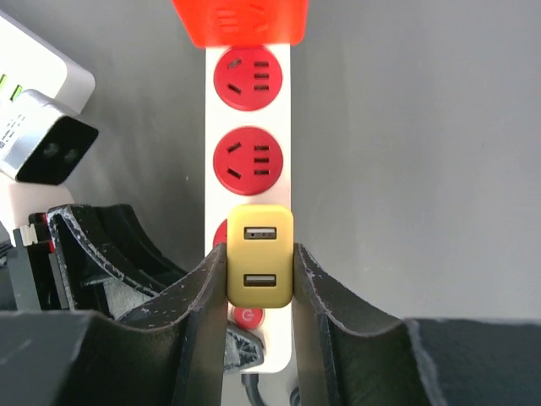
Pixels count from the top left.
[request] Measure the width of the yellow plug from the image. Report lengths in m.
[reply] 0.025 m.
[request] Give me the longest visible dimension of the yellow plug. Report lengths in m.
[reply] 0.039 m.
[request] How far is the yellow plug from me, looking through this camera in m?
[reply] 0.126 m.
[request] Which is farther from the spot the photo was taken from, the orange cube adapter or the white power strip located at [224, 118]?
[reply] The white power strip.
